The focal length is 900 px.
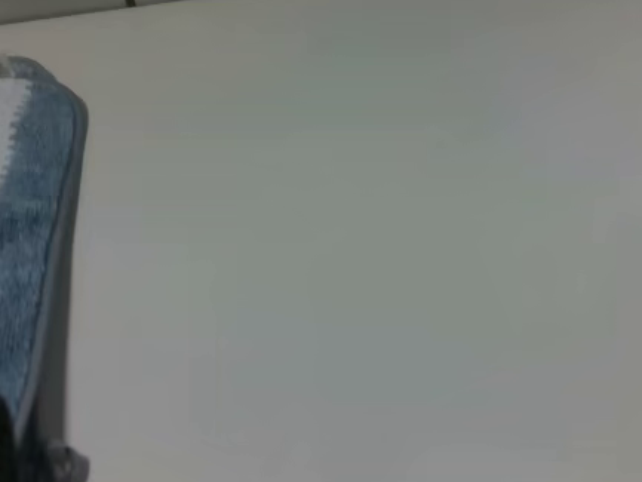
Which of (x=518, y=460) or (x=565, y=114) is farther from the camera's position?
(x=565, y=114)

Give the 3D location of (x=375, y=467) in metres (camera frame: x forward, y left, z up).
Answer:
(0.413, -0.025, -0.103)

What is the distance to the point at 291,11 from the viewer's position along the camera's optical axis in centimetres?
65.3

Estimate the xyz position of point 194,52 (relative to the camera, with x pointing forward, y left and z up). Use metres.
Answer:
(0.629, 0.088, 0.131)

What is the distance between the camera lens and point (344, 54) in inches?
24.26

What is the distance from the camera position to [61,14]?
0.67m

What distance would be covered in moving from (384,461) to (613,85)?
300 millimetres

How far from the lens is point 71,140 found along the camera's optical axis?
1.863ft

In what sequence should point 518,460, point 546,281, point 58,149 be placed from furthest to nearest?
point 58,149
point 546,281
point 518,460

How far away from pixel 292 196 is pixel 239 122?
7.7 cm

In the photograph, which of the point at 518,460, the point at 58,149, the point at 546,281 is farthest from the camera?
the point at 58,149

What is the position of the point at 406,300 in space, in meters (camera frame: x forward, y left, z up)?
(0.474, -0.045, -0.031)

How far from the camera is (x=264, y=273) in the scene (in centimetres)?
49.3

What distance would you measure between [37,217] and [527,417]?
28.9 centimetres

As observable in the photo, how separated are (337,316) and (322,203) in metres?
0.08

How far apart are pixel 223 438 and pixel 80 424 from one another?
0.230ft

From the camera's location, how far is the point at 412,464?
0.41 metres

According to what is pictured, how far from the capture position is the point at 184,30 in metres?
0.65

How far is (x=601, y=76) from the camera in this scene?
0.58 meters

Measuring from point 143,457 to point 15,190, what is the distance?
0.621ft

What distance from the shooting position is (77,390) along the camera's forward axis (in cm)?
45.3

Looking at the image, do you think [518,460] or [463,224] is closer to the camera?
[518,460]
